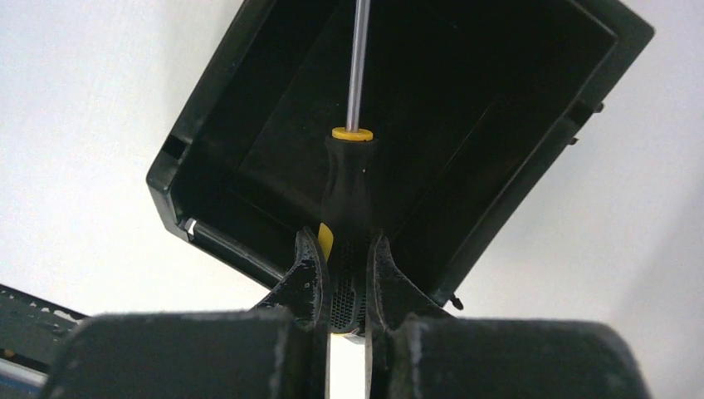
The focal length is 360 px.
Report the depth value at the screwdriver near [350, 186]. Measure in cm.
I'd say 12.5 centimeters.

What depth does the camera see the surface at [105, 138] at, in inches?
I'd say 7.9 inches.

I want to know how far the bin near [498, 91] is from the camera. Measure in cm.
I'd say 19.3 centimeters.

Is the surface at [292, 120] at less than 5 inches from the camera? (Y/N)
N

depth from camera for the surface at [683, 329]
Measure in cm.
23.1 centimeters.

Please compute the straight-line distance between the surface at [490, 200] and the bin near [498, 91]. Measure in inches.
Roughly 3.3 inches in a straight line.

